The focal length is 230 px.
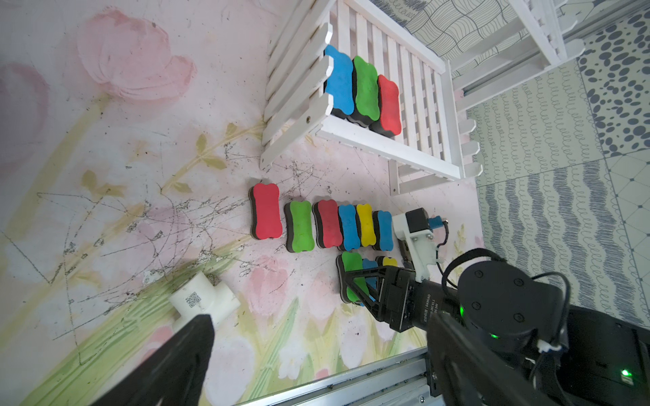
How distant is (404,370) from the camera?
416mm

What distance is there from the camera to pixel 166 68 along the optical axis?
289 mm

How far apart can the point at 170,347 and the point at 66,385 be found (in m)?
0.242

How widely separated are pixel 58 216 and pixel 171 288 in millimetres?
119

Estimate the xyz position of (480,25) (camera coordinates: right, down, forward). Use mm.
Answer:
(436, -440, 618)

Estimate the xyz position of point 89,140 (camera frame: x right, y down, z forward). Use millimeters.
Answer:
(-241, -56, 237)

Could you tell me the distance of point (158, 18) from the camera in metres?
0.295

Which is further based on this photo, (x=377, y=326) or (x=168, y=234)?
(x=377, y=326)

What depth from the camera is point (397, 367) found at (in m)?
0.410

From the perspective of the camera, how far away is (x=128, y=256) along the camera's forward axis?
0.781 feet

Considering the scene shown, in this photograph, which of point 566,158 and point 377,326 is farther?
point 566,158

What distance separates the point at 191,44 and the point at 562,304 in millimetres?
472

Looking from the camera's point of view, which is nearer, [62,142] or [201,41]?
[62,142]

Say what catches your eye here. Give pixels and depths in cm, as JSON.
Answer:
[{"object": "white shelf", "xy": [387, 152], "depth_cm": 27.7}, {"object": "green eraser", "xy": [366, 88], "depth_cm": 26.1}, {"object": "red eraser", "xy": [389, 102], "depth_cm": 27.9}, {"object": "flowery tabletop", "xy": [123, 211], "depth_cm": 24.2}, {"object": "blue eraser", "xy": [339, 79], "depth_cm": 24.1}]

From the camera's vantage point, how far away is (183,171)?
0.919 ft

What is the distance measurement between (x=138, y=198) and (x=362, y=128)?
0.259 meters

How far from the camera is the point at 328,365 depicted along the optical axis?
0.339 meters

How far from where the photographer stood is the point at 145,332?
0.769ft
